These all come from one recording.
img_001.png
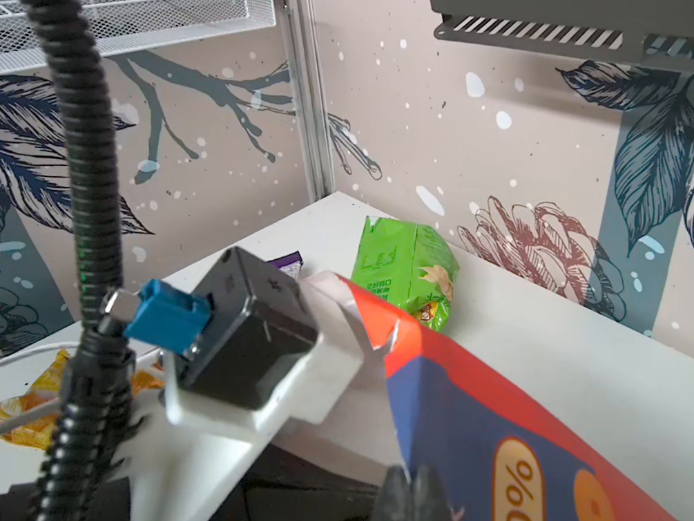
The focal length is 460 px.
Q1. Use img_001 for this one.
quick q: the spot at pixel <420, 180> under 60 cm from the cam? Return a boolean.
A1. false

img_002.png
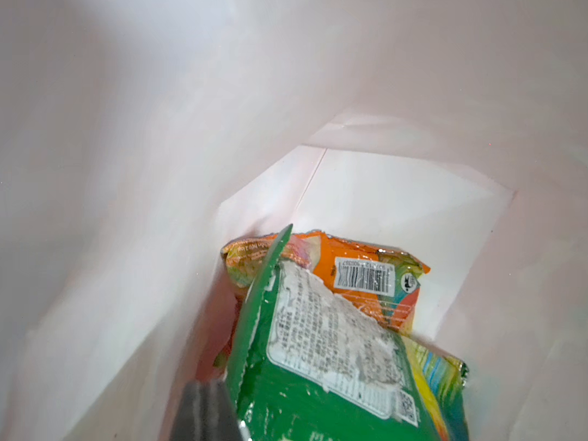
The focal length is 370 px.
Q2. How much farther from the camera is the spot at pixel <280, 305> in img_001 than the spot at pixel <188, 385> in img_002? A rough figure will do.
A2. 4 cm

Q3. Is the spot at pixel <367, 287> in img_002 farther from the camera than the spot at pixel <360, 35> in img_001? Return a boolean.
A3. false

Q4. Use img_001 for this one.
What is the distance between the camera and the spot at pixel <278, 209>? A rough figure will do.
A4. 94 cm

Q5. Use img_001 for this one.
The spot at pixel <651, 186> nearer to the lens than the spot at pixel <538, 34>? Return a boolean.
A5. false

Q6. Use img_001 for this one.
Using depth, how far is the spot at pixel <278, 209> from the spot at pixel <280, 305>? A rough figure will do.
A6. 82 cm

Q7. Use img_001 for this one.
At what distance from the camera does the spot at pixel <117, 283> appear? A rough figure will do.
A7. 13 cm

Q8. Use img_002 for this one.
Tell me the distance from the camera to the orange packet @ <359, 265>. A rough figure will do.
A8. 26 cm

